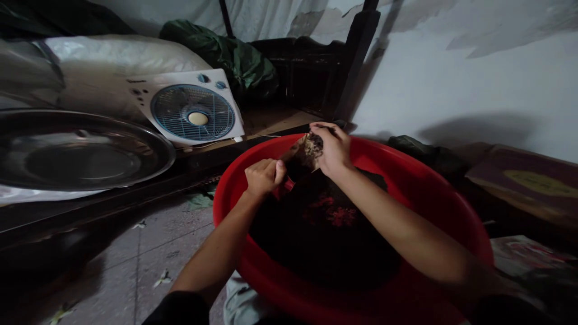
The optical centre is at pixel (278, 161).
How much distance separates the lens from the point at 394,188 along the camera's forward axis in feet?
1.710

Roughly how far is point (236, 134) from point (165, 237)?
103.9 centimetres

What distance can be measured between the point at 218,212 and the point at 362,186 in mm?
322

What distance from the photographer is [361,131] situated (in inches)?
44.41

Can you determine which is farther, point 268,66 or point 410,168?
point 268,66

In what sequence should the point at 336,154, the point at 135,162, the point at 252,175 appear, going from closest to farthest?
the point at 336,154 < the point at 252,175 < the point at 135,162

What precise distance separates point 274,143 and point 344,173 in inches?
14.26

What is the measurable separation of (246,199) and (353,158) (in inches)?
20.02

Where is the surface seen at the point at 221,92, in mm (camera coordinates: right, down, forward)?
(-213, -345, 537)

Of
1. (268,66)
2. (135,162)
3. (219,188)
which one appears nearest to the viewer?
(219,188)

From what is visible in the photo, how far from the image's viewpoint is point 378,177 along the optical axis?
569 mm

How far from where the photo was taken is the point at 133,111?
59.1 centimetres

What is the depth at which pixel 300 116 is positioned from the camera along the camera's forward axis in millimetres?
1005

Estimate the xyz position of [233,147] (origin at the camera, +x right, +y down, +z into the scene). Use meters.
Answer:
(-0.232, -0.099, 0.740)

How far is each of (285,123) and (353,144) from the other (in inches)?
17.85

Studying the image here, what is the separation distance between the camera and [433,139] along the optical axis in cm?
82.5

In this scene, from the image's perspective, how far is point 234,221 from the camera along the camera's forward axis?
26.8 cm

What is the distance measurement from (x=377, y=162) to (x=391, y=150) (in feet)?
0.246

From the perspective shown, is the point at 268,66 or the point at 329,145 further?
the point at 268,66

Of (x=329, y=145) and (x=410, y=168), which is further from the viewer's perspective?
(x=410, y=168)

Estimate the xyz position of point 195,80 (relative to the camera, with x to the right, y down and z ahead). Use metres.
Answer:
(-0.280, -0.360, 0.479)

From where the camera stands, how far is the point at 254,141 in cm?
75.0

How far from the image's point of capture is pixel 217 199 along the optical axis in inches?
14.41
